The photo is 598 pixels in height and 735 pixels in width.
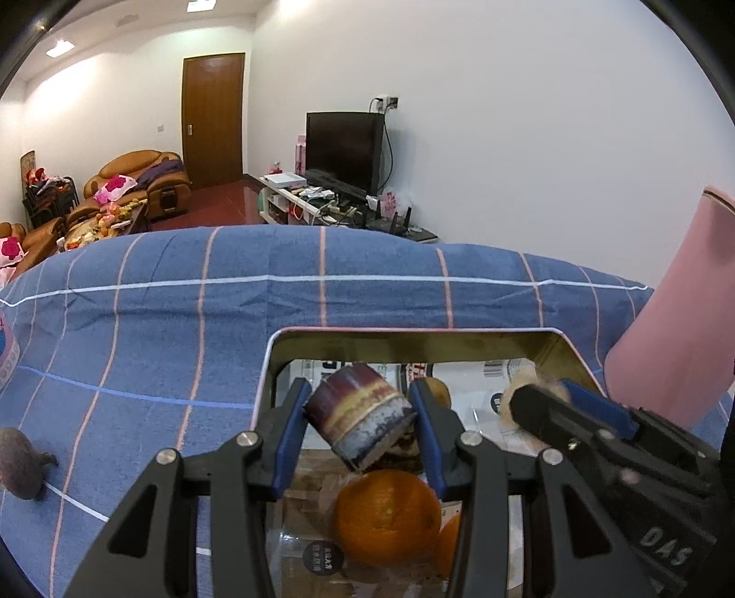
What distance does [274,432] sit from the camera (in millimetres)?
81

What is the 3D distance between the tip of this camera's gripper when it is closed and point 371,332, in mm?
36

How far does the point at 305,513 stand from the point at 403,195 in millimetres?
1457

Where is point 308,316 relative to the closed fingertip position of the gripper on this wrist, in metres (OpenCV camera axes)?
(-0.034, -0.033, 0.057)

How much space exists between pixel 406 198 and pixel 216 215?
7.068 ft

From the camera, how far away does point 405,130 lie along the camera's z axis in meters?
1.186

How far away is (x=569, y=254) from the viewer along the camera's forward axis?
0.767 meters

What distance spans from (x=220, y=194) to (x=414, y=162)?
9.671ft

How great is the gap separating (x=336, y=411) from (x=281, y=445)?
0.022m

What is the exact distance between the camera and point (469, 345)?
0.171 m

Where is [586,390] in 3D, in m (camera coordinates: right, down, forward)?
(0.124, 0.041, 0.112)

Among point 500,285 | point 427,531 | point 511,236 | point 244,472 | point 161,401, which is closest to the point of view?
point 244,472

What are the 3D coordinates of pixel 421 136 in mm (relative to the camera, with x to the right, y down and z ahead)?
(297, -846, 1121)

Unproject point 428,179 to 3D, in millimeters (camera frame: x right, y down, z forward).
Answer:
(327, -636, 1191)

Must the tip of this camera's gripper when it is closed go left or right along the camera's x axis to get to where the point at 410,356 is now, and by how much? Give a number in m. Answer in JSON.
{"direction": "right", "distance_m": 0.033}

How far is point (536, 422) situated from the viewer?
3.70 inches

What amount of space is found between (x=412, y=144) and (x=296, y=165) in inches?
44.82

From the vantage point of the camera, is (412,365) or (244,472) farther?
(412,365)

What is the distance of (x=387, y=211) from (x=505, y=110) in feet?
2.391

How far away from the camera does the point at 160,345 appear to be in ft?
0.561

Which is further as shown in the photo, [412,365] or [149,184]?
[149,184]

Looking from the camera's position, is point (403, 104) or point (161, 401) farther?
point (403, 104)

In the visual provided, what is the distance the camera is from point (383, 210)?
1.255 metres

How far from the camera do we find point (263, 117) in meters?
2.593

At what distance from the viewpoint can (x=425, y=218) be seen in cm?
129.3

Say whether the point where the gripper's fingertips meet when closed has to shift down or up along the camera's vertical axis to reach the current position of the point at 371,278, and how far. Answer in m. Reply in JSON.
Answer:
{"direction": "up", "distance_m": 0.060}

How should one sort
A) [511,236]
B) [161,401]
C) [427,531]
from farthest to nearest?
[511,236] > [161,401] > [427,531]
